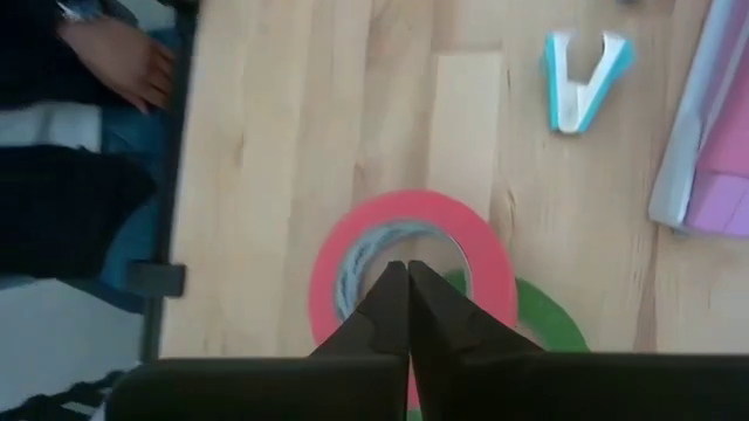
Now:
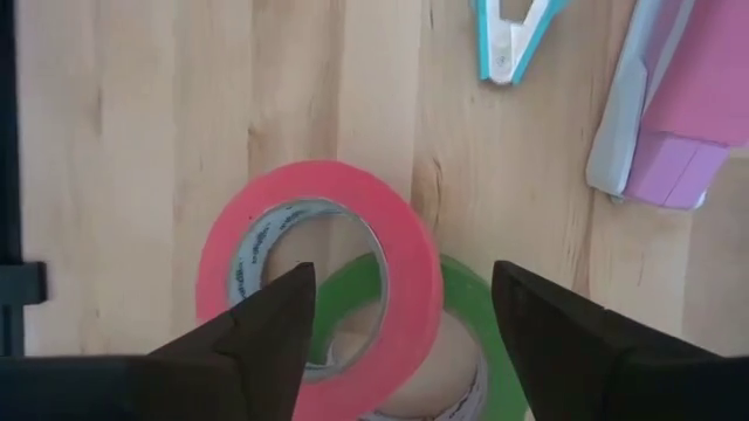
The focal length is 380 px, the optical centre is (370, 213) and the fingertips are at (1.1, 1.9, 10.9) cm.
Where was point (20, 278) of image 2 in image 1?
[166, 276]
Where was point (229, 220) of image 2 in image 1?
[338, 237]
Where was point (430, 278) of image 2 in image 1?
[508, 289]
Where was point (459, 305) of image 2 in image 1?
[531, 317]
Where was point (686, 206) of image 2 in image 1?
[744, 235]
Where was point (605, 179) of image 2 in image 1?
[665, 214]
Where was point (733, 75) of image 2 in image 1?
out of view
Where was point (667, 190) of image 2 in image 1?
[724, 221]
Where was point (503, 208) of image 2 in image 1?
[572, 237]
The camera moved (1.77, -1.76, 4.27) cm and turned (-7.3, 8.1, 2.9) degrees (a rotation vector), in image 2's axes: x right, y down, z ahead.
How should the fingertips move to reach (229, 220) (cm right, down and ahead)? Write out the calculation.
Same point in image 1: (338, 237)
Lens distortion: small
Without the rotation = (338, 237) rotated by (7.3, -8.1, -2.9) degrees = (283, 191)
Disparity in x = 283 − 229 = 54 px
Pixels from centre = 283 − 370 = -87 px
Depth = (focal length × move right − pixels from centre × move ahead) / disparity = (380 × 1.77 − (-87) × 4.27) / 54 = (672.6 − (-371.49)) / 54 = 1044.09 / 54 = 19.3 cm
Right of the camera = (x − centre x) × depth / focal length = (229 − 370) × 19.3 / 380 = -7.2 cm
Down from the camera = (y − centre y) × depth / focal length = (220 − 213) × 19.3 / 380 = 0.4 cm
From the fingertips = (right, down, depth) − fingertips = (-7.2, 0.4, 19.3) − (1.1, 1.9, 10.9) = (-8.3, -1.5, 8.4) cm
Between the fingers? no
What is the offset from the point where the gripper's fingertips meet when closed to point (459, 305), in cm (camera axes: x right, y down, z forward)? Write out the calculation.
Same point in image 1: (531, 317)
Lens distortion: small
Without the rotation = (531, 317) rotated by (7.3, -8.1, -2.9) degrees = (471, 256)
Disparity in y = 256 − 305 = -49 px
Pixels from centre = 256 − 213 = 43 px
Depth = (focal length × move down − pixels from centre × move ahead) / disparity = (380 × (-1.76) − 43 × 4.27) / (-49) = (-668.8 − 183.61) / (-49) = -852.41 / (-49) = 17.4 cm
Right of the camera = (x − centre x) × depth / focal length = (459 − 370) × 17.4 / 380 = 4.1 cm
Down from the camera = (y − centre y) × depth / focal length = (305 − 213) × 17.4 / 380 = 4.2 cm
From the fingertips = (right, down, depth) − fingertips = (4.1, 4.2, 17.4) − (1.1, 1.9, 10.9) = (3.0, 2.3, 6.5) cm
Between the fingers? no
